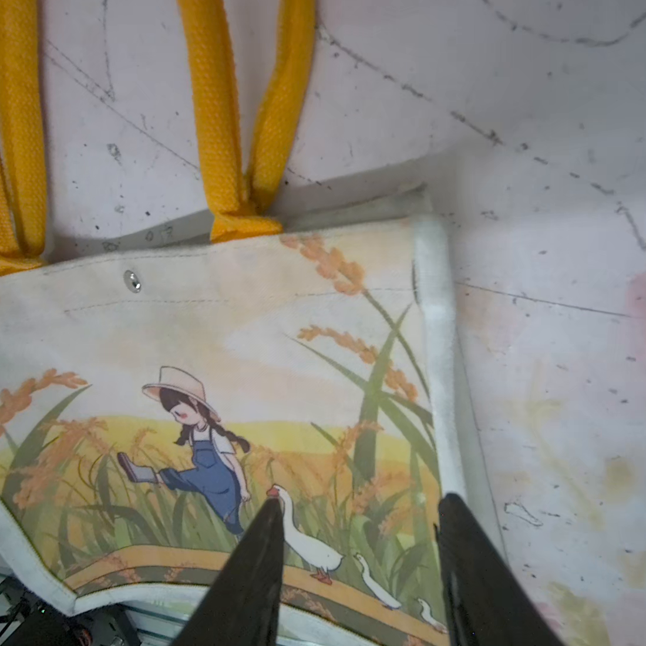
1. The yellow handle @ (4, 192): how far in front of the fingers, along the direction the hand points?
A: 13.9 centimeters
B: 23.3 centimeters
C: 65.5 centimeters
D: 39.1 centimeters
A
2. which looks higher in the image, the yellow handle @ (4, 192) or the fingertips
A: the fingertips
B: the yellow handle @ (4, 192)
B
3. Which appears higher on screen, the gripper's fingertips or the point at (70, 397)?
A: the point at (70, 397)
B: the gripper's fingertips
A
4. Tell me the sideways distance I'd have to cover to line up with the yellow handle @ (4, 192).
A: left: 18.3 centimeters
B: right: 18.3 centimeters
A
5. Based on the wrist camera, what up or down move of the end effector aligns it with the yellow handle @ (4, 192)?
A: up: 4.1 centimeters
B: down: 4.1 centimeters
A
